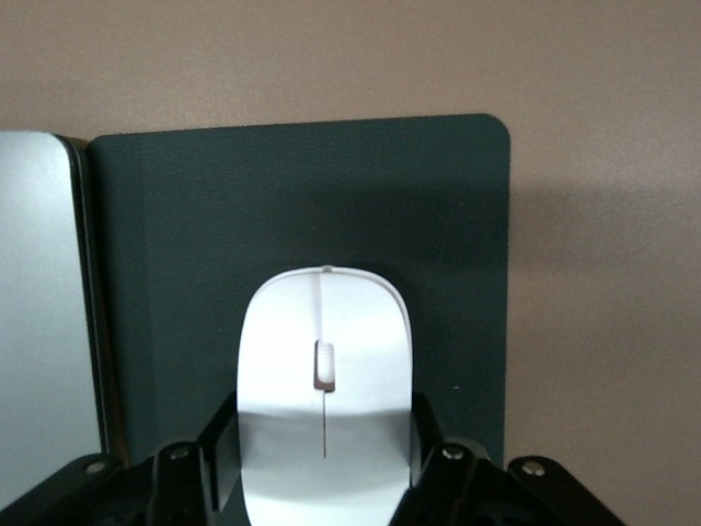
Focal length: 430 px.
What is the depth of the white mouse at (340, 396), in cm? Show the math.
Physical span ≈ 5.8 cm
Edges: (238, 396), (410, 396)
Span in pixels = 410 - 238 = 172 px
Distance = focal length × physical span / span in pixels = 430 × 5.8 / 172 = 14.5 cm
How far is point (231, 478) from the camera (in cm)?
13.5
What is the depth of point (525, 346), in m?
0.17
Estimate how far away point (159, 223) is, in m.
0.16
